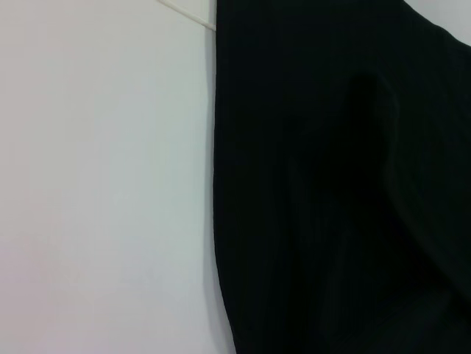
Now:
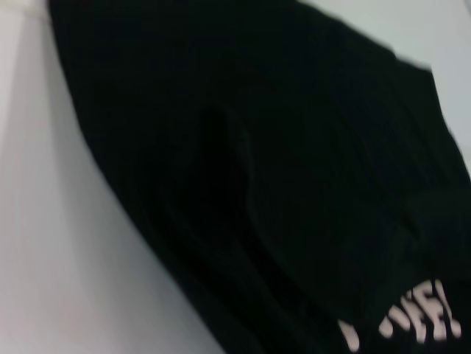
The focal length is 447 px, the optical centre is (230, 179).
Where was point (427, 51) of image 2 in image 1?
out of view
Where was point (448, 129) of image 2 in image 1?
out of view
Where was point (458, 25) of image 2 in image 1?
out of view
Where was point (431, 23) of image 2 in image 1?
out of view
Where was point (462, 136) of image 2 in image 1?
out of view
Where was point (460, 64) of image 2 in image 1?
out of view
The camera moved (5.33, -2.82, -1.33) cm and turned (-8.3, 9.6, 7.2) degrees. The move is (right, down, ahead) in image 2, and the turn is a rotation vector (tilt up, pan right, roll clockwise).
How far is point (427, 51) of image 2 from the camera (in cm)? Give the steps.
Same point in image 1: out of view, so can't triangulate
Depth ~ 68.5 cm
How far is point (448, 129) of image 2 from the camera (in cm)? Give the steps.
Same point in image 1: out of view, so can't triangulate
Depth ~ 57.7 cm
